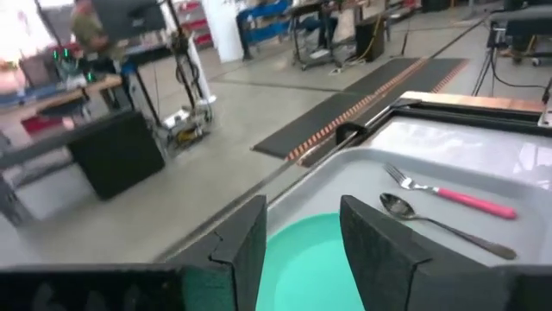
### How much higher or lower than the tool line is the plate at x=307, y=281, as seen by the wrist camera? No need to be exact. Say it as you would aloud.
two hundred eleven millimetres down

### What's the left-right and up-down distance between where the gripper is pointing and the fork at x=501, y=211? No need to be exact. Say it as you would aloud.
two hundred ninety-eight millimetres to the right; one hundred forty-four millimetres down

### To get my fingers lined up with the plate, which way and how far do I move sideways? No need to be exact. Say it as you would aloud.
twenty-six millimetres to the right

### What's the approach distance from the fingertips to the fork? No need to be exact. Say it as you would aloud.
two hundred thirty-nine millimetres

